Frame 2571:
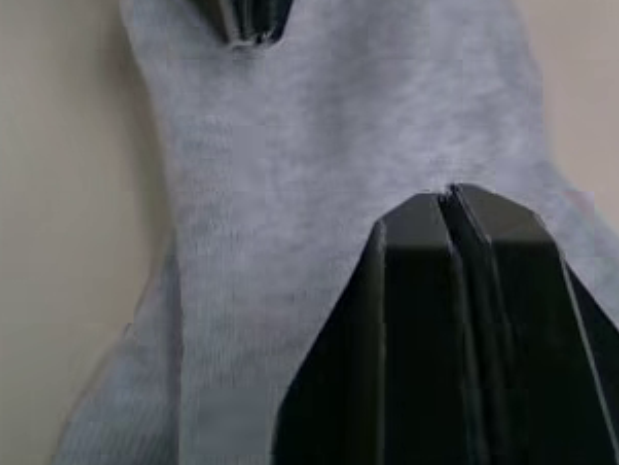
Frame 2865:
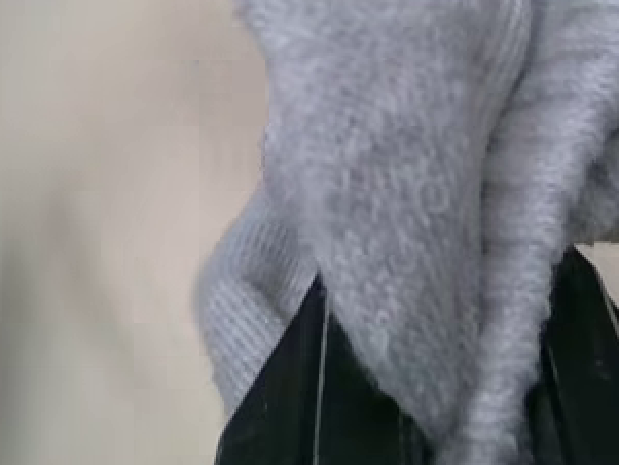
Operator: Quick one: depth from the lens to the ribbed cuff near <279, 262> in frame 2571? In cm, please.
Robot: ~12.8 cm
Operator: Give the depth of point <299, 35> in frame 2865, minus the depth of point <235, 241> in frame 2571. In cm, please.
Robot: -6.4 cm
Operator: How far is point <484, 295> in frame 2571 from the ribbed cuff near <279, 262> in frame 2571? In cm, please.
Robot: ~6.4 cm
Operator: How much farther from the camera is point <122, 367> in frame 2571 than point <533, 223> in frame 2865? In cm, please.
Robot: 6.1 cm
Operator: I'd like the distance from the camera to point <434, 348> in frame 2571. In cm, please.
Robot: ~6.4 cm
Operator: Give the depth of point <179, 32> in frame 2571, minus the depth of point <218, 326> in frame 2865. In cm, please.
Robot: 3.1 cm
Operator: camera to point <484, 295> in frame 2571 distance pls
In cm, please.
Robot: ~6.8 cm
